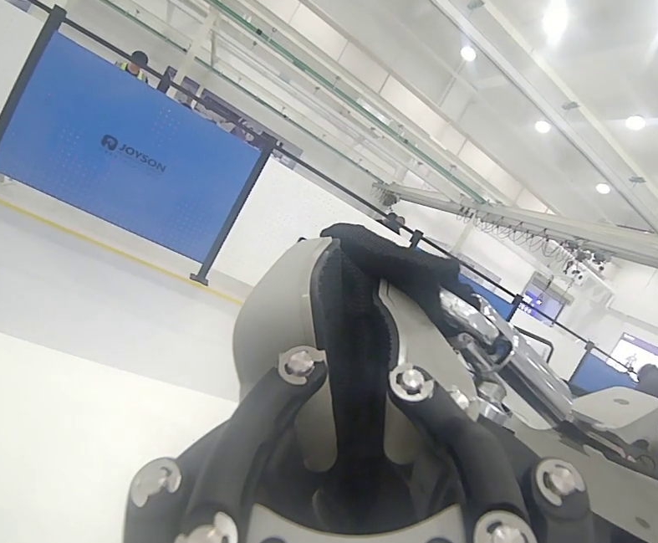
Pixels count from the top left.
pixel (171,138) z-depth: 2.80 m.
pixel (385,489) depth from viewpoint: 0.10 m.
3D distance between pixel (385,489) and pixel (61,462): 0.35 m.
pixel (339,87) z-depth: 5.80 m.
